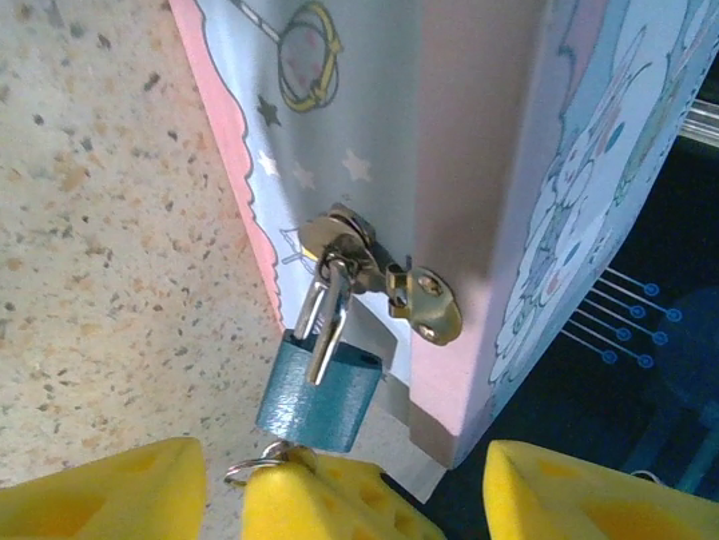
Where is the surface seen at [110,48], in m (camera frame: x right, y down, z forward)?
(-0.045, -0.040, 0.093)

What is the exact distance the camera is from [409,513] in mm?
149

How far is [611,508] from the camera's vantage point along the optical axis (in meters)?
0.071

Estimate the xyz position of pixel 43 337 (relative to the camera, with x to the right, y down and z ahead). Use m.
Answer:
(-0.069, 0.015, 0.110)

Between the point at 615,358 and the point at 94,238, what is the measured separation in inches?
28.99

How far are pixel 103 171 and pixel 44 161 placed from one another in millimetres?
12

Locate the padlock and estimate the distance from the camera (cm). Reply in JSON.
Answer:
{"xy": [317, 389], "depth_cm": 12.0}

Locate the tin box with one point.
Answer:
[444, 115]

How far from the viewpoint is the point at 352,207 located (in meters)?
0.099

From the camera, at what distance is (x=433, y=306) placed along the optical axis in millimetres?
97

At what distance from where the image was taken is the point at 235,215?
14.0cm

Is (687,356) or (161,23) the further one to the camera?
(687,356)

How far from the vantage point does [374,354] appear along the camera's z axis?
139mm

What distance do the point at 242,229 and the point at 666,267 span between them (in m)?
0.746

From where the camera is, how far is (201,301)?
145 mm

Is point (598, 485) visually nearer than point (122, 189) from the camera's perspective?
Yes

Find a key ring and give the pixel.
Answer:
(254,464)

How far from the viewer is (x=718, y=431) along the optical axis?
0.649 meters

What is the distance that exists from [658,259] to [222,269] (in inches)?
29.49

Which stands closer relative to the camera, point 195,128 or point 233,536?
point 195,128
